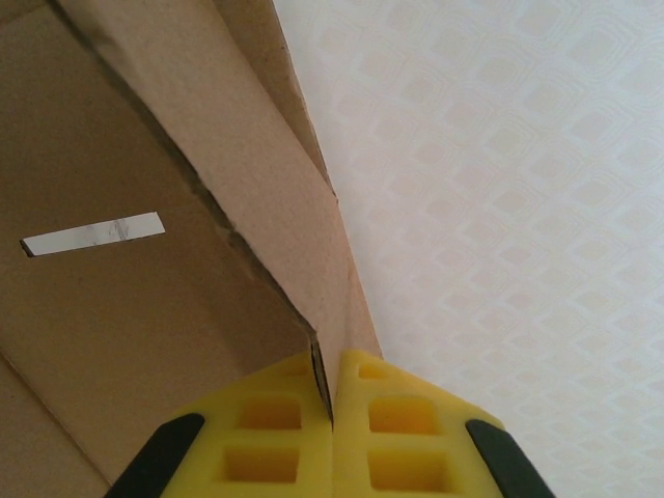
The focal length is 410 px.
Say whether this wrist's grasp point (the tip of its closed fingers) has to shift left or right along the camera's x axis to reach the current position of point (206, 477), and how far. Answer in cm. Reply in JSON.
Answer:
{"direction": "left", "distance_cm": 1.7}

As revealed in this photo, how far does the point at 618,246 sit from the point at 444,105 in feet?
0.723

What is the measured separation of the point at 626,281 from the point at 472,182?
18.7 centimetres

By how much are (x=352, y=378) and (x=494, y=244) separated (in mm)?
404

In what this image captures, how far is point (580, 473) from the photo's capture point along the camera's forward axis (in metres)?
0.585

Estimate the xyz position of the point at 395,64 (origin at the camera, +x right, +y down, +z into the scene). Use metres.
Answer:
(0.061, -0.172, 0.381)

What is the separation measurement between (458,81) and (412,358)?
375 millimetres

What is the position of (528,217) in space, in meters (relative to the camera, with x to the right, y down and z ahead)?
(0.202, -0.031, 0.411)

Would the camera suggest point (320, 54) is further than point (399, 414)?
Yes

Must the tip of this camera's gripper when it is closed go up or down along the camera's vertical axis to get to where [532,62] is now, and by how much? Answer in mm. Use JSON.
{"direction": "up", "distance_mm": 186}

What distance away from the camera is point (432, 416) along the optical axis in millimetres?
68

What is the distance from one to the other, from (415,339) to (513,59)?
0.360m

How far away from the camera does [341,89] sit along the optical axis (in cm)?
41.2

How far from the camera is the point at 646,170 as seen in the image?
1.156 feet

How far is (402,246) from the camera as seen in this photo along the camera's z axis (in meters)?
0.486

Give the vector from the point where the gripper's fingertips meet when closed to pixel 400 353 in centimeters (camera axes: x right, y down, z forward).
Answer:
(10.0, 12.2, 48.8)

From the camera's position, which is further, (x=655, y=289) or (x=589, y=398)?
(x=589, y=398)

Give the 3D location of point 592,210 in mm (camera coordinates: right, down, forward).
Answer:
(251, -36, 385)

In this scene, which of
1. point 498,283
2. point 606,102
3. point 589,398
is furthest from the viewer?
point 589,398

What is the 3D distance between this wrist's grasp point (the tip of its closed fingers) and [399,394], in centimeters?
2.7

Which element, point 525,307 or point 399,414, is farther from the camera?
point 525,307

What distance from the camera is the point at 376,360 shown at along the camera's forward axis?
0.085 meters

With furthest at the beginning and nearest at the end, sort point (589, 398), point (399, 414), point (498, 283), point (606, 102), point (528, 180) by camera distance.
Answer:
1. point (589, 398)
2. point (498, 283)
3. point (528, 180)
4. point (606, 102)
5. point (399, 414)

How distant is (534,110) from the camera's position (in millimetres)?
359

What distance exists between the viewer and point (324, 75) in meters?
0.411

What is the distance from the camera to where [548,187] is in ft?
1.277

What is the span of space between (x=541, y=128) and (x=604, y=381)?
0.325 metres
